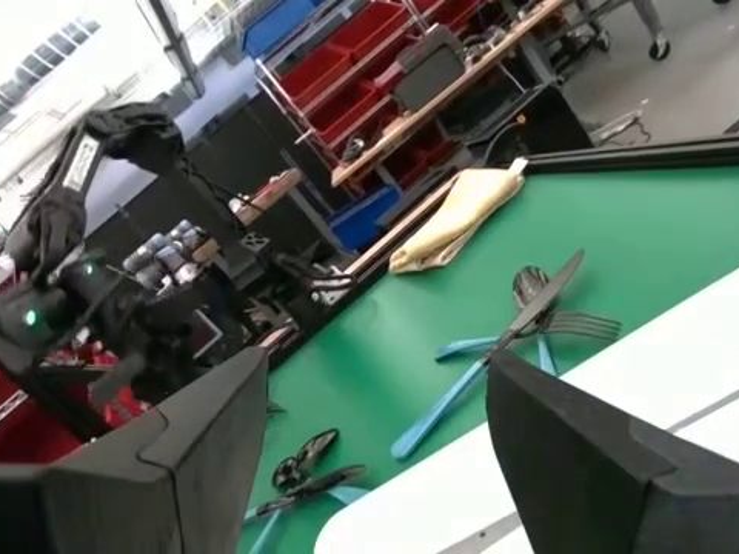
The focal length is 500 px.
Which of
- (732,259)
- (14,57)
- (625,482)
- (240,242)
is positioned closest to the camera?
(625,482)

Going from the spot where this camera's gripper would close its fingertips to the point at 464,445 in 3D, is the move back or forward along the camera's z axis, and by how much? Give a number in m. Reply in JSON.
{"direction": "forward", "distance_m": 0.173}

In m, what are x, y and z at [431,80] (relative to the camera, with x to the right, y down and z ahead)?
(0.353, -1.134, 2.916)

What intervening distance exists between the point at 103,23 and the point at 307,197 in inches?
71.81

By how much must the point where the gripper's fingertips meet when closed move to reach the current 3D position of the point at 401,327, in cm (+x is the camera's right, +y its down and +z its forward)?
(3.3, 3.9, 47.1)

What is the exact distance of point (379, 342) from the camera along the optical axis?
58.3 centimetres

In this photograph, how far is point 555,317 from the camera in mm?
387

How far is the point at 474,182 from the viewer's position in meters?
0.699

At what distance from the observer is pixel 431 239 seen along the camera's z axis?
0.649 meters

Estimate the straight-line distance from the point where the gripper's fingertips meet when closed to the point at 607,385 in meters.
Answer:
0.202

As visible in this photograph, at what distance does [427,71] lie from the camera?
290.2cm

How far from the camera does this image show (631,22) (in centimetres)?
378.2

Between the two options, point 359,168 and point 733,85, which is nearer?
point 733,85

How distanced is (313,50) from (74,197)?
3.237 metres

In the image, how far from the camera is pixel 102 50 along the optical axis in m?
3.270

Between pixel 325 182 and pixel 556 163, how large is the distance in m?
3.053

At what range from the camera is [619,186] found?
510 mm

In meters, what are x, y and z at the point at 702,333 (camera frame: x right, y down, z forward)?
(0.163, 0.028, 0.257)

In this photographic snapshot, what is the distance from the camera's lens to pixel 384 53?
11.174 feet

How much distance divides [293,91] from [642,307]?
341.6cm

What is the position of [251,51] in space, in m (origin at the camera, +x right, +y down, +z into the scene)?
(-0.759, -1.445, 3.137)

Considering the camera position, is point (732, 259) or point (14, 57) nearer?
point (732, 259)

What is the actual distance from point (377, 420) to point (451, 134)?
3.053 metres

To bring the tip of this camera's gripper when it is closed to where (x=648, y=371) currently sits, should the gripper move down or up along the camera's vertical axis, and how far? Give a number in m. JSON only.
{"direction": "down", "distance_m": 0.029}

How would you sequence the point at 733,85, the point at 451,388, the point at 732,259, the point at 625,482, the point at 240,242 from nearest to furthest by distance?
the point at 625,482
the point at 732,259
the point at 451,388
the point at 240,242
the point at 733,85

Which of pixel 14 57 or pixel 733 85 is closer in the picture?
pixel 733 85

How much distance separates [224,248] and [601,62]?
13.097 feet
